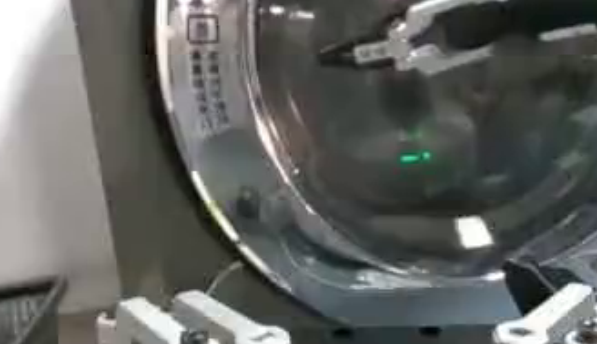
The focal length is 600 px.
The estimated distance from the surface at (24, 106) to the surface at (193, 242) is 78.6 cm.
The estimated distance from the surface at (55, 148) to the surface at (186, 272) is 75.9 cm.
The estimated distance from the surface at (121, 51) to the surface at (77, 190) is 77.5 cm.
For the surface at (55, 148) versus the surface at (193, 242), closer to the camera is the surface at (193, 242).
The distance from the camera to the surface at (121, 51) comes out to 60.5 cm.
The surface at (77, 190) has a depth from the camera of 130.8 cm.
